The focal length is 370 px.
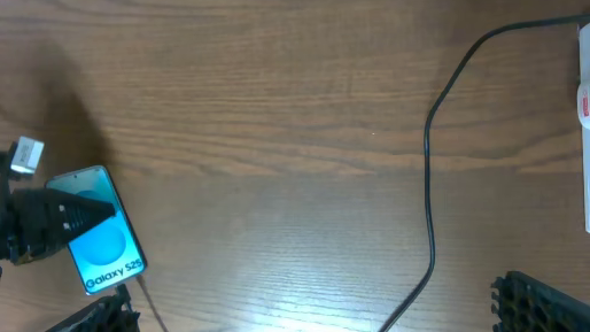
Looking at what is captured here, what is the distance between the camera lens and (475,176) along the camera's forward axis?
15.11 inches

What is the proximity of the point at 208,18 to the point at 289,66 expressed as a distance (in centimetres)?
12.0

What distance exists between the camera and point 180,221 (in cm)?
45.6

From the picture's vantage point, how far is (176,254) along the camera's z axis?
455mm

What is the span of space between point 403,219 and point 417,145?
8.1 cm

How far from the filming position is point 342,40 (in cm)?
41.9

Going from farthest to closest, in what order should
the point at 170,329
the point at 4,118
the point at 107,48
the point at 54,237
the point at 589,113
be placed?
the point at 4,118 → the point at 107,48 → the point at 170,329 → the point at 54,237 → the point at 589,113

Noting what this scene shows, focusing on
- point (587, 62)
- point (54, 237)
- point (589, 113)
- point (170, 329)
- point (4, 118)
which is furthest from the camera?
point (4, 118)

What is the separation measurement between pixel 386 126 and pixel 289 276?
19.9cm

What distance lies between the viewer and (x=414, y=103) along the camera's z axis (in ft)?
1.31

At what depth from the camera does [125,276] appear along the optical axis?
17.53 inches

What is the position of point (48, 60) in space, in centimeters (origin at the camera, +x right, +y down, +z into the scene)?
(-33.3, -14.3, 50.6)

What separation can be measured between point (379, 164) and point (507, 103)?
0.469 feet

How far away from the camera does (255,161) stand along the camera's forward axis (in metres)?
0.44

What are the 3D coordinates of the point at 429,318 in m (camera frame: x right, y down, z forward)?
(0.144, 0.163, 0.388)

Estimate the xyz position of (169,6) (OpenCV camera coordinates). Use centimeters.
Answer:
(-15.6, -19.8, 46.8)

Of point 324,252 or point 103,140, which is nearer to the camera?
point 324,252

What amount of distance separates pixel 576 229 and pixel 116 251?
1.653 ft

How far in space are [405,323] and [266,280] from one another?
160 mm

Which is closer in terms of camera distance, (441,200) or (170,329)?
(441,200)

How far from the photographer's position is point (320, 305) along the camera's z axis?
0.41 m

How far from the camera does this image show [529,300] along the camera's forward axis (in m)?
0.08

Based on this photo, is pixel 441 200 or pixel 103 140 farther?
pixel 103 140
